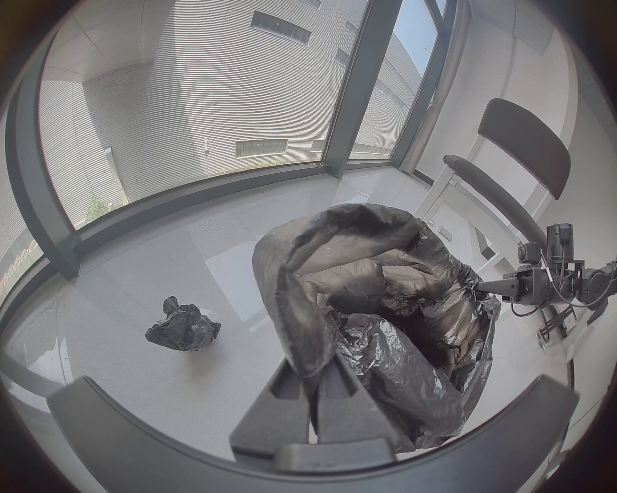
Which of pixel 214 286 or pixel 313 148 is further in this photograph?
pixel 313 148

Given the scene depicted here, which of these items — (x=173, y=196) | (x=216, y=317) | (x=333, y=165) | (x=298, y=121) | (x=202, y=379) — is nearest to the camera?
(x=202, y=379)

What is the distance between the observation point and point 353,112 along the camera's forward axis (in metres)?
0.759

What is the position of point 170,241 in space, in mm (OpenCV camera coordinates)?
(-453, -20, 446)

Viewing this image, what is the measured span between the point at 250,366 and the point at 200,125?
0.768 meters

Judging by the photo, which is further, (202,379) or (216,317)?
(216,317)

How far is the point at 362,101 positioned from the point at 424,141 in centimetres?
148.4

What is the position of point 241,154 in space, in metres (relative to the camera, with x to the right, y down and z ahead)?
(-0.308, -0.422, 0.665)

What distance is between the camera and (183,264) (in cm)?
40.9

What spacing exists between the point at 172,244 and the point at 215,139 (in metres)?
0.435

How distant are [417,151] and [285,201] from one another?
1942 mm

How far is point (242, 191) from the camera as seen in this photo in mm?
715

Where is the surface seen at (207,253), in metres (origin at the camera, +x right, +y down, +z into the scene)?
(-0.307, 0.018, 0.457)

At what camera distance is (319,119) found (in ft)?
2.652

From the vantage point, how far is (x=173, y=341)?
193 millimetres

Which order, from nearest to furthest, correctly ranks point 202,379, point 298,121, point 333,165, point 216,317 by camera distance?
1. point 202,379
2. point 216,317
3. point 298,121
4. point 333,165

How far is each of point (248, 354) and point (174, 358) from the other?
0.545 feet

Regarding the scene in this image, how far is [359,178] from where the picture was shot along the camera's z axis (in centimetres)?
117.5

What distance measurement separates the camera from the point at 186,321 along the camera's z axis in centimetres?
22.2

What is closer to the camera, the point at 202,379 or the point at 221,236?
the point at 202,379

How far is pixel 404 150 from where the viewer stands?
1.713 meters

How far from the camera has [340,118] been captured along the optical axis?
81.6 centimetres

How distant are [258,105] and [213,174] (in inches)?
14.02
